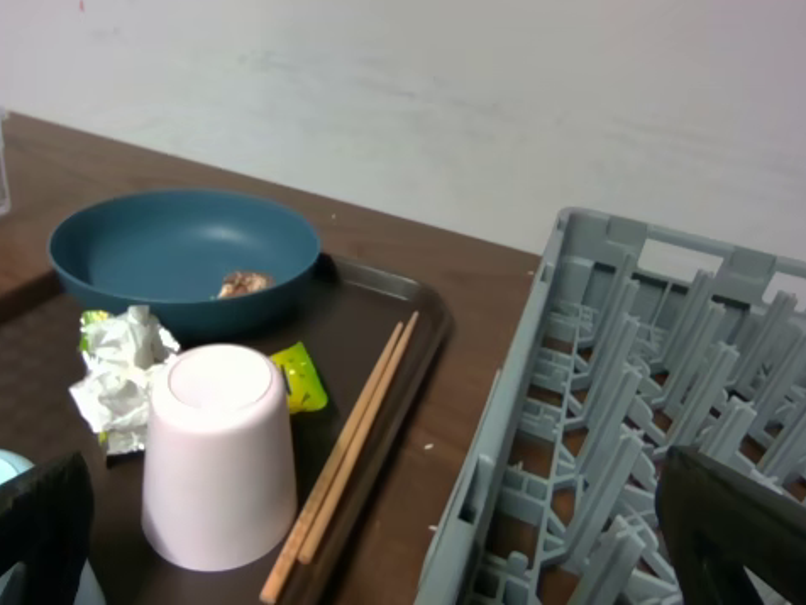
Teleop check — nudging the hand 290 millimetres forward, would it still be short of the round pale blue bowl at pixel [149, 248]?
yes
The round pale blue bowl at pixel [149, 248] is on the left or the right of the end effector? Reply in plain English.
I'm going with left.
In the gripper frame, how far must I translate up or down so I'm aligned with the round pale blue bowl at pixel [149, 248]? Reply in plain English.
Go 86 millimetres down.
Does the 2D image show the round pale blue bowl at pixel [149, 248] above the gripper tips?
Yes.
